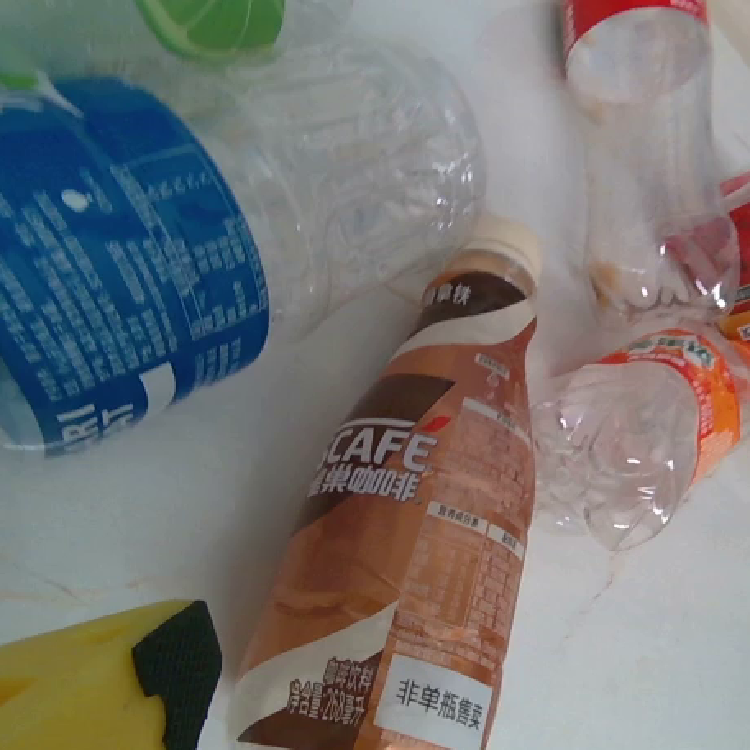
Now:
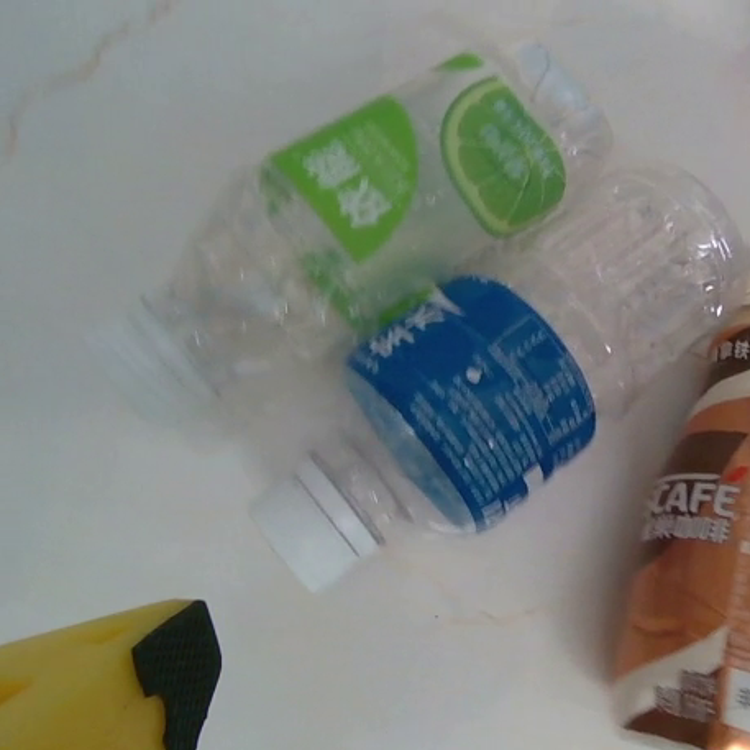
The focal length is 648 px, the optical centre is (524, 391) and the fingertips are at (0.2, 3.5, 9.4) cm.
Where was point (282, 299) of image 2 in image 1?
out of view
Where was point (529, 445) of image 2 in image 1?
[156, 329]
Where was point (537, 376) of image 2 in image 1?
[186, 232]
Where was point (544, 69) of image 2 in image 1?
out of view
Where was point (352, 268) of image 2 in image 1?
out of view
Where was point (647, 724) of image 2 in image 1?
[273, 733]
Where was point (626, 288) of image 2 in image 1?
[339, 165]
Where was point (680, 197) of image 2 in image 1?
[428, 93]
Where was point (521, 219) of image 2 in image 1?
[209, 41]
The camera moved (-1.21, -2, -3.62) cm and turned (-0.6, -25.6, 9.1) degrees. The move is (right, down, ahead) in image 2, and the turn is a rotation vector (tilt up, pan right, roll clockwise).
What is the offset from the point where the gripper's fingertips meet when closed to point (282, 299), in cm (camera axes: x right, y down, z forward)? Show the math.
In image 1: out of view, so can't triangulate
Estimated depth ~ 16.6 cm
Right of the camera = (x - centre x) * depth / focal length = (282 - 524) * 16.6 / 648 = -6.2 cm
Down from the camera = (y - centre y) * depth / focal length = (299 - 391) * 16.6 / 648 = -2.4 cm
Offset = (right, down, depth) - fingertips = (-6.2, -2.4, 16.6) - (0.2, 3.5, 9.4) = (-6.4, -5.9, 7.2) cm
Is that point where the fingertips would close? no
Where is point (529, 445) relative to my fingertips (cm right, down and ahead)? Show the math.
In image 1: (156, 329)
Lens distortion: small
Corrected for the turn = (156, 329) rotated by (0.6, 25.6, -9.1) degrees = (473, 361)
Disparity in y = 361 - 445 = -84 px
Pixels from centre = 361 - 391 = -30 px
Depth = (focal length * move down - pixels from centre * move ahead) / disparity = (648 * (-2) - (-30) * (-3.62)) / (-84) = (-1296 - 108.6) / (-84) = -1404.6 / (-84) = 16.7 cm
Right of the camera = (x - centre x) * depth / focal length = (529 - 524) * 16.7 / 648 = 0.1 cm
Down from the camera = (y - centre y) * depth / focal length = (445 - 391) * 16.7 / 648 = 1.4 cm
Offset = (right, down, depth) - fingertips = (0.1, 1.4, 16.7) - (0.2, 3.5, 9.4) = (-0.1, -2.1, 7.3) cm
Is that point where the fingertips would close? no
